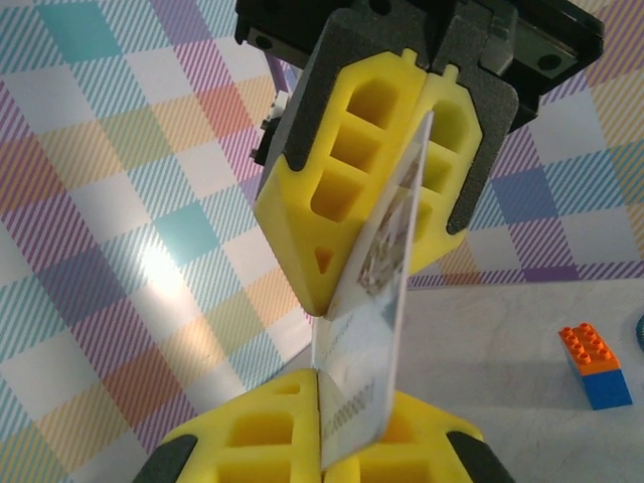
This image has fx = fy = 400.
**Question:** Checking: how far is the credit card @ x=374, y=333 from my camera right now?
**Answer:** 56 mm.

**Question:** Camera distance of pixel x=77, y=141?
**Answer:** It's about 588 mm away.

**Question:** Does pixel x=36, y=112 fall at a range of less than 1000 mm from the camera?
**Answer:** Yes

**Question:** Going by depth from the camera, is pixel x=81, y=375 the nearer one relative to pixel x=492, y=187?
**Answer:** Yes

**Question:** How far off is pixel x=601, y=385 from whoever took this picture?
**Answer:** Pixel x=601, y=385 sits about 352 mm away.

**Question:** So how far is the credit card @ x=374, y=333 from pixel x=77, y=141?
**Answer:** About 667 mm.

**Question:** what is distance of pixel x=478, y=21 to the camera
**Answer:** About 92 mm.

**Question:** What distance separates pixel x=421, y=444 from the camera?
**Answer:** Around 60 mm.

